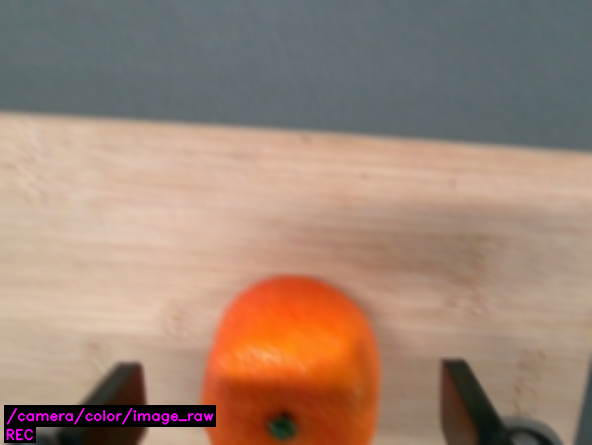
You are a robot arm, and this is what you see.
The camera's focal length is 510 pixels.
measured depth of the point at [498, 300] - 8.1 inches
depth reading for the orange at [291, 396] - 6.6 inches
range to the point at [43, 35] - 8.1 inches
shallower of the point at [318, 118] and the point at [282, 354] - The point at [282, 354]
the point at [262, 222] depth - 8.2 inches
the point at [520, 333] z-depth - 8.2 inches
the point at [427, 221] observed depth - 7.9 inches
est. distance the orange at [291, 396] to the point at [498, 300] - 3.8 inches
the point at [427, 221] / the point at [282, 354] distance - 3.1 inches
